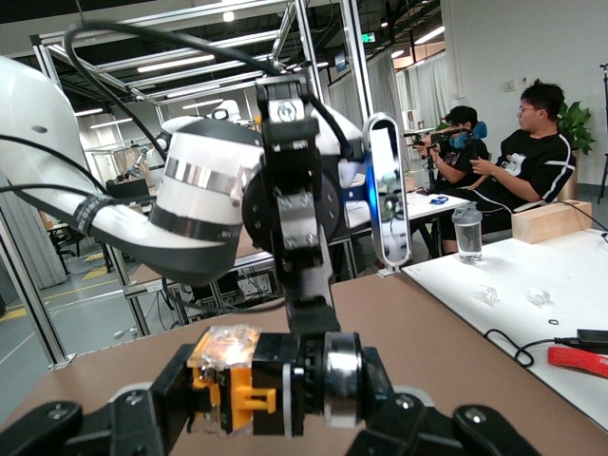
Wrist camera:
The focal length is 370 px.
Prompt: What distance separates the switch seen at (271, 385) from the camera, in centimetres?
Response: 12.5 centimetres.

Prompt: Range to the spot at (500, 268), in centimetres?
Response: 117.4 centimetres.

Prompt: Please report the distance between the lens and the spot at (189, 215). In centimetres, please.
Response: 35.3 centimetres.

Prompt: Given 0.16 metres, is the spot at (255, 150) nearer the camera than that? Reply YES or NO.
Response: NO.

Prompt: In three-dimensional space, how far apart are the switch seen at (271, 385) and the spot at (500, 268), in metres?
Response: 1.228 metres.

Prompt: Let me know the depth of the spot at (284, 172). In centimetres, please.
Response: 26.9 centimetres.

